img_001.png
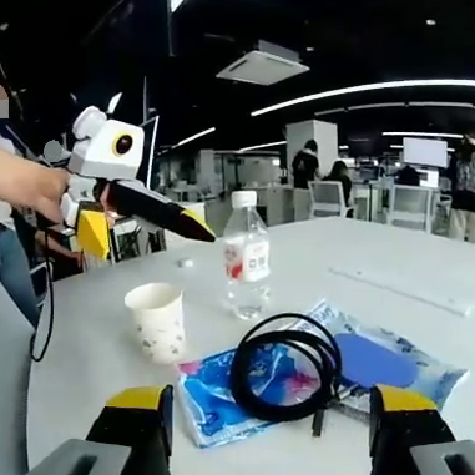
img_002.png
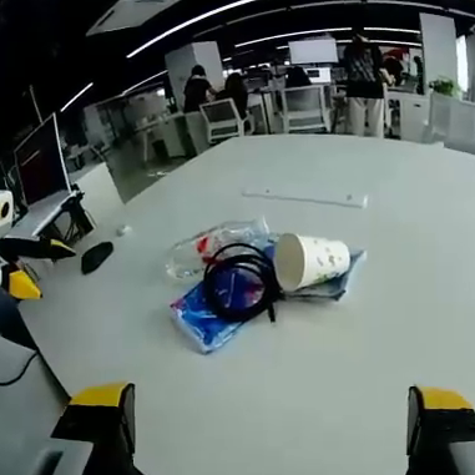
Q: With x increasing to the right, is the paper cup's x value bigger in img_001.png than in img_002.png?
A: no
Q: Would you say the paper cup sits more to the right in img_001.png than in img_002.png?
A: no
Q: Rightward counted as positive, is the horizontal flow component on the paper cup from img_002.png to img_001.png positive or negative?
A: negative
